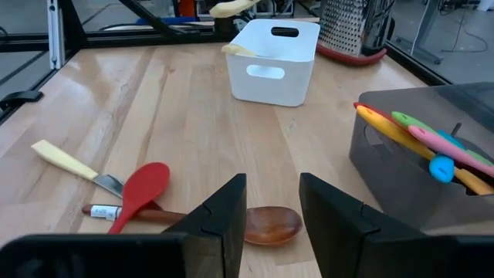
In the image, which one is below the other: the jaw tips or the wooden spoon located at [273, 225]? The wooden spoon located at [273, 225]
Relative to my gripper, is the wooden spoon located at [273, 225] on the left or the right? Right
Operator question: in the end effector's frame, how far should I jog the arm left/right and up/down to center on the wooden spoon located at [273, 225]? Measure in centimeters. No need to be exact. Right 1 centimeter, down 10 centimeters
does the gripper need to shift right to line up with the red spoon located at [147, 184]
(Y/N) N
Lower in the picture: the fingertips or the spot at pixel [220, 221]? The spot at pixel [220, 221]
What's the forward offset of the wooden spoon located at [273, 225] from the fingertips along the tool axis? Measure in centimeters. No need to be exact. ~10 centimeters
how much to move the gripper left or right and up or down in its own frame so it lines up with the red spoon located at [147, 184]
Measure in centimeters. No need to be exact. Left 12 centimeters and down 8 centimeters
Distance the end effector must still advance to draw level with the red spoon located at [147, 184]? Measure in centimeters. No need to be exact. ~14 centimeters
